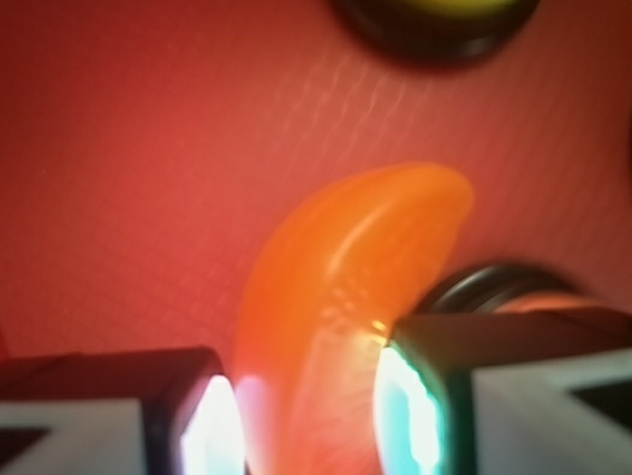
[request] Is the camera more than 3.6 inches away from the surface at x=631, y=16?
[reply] Yes
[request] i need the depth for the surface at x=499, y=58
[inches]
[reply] 6.1 inches
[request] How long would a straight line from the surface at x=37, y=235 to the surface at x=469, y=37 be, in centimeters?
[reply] 18.1 centimeters
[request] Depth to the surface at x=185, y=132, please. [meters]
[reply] 0.151 meters
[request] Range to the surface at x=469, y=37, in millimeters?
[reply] 141 millimeters
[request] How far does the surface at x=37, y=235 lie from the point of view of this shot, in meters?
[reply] 0.150 meters
